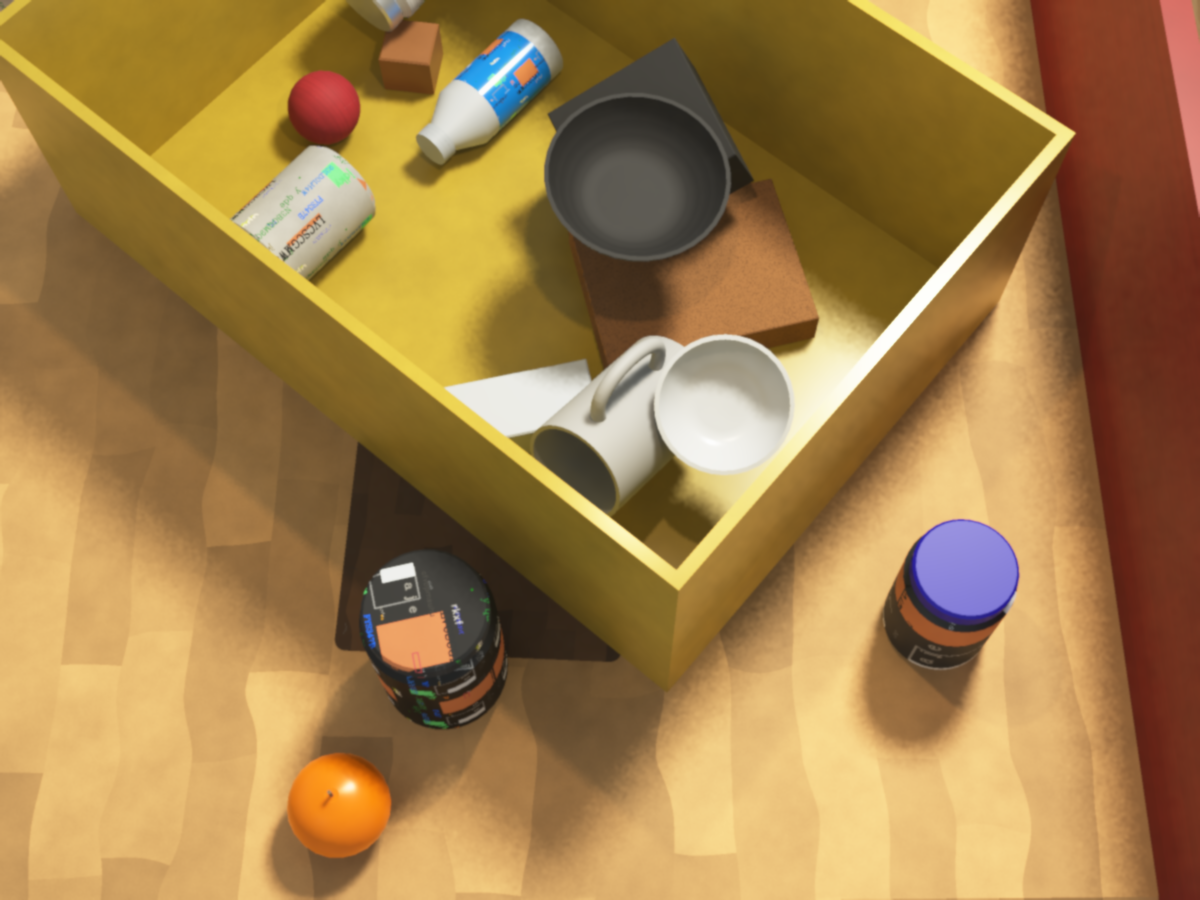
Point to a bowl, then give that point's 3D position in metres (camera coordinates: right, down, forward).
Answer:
(637,177), at (0.026, -0.192, 1.128)

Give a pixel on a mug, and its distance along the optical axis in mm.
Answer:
(610, 429), 1047 mm

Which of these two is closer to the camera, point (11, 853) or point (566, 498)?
point (566, 498)

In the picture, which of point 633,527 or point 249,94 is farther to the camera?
point 249,94

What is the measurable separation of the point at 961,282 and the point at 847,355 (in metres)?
0.186

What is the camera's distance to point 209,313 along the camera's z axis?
3.944 feet

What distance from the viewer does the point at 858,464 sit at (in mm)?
1160

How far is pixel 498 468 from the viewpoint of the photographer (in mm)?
970

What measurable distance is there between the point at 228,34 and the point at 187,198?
307 millimetres

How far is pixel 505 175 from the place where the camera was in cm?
126.8

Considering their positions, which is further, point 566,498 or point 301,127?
point 301,127

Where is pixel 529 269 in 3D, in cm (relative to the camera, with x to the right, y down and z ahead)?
(-5.4, -13.9, 123.4)

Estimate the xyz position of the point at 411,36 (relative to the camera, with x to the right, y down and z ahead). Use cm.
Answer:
(-15.0, -32.8, 127.3)

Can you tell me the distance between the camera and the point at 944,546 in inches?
40.33

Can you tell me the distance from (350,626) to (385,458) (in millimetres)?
125

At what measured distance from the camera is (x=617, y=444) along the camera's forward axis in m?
1.045

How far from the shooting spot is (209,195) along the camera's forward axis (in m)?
1.263

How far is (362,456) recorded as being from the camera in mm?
1174

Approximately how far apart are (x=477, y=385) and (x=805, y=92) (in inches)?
12.72
